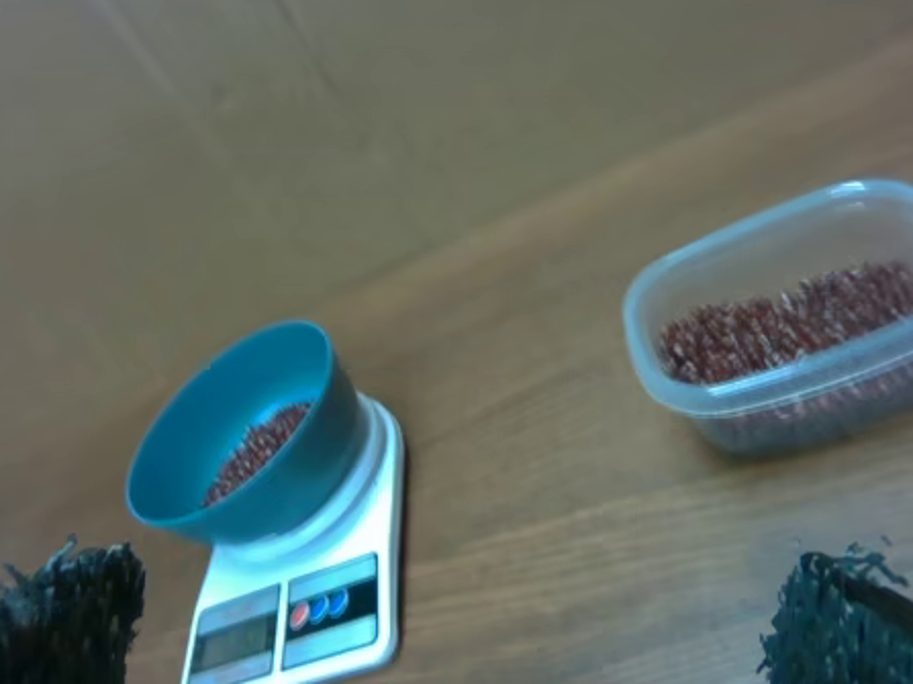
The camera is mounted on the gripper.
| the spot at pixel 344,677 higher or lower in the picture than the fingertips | lower |
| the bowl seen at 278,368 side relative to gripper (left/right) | left |
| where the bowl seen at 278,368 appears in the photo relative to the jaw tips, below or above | above |
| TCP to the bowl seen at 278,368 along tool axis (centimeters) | 38.7 |
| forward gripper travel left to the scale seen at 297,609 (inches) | 9.0 |
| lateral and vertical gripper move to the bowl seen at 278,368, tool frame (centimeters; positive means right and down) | -14.8, 16.1 |
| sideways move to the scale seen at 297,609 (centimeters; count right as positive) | -10.5 |
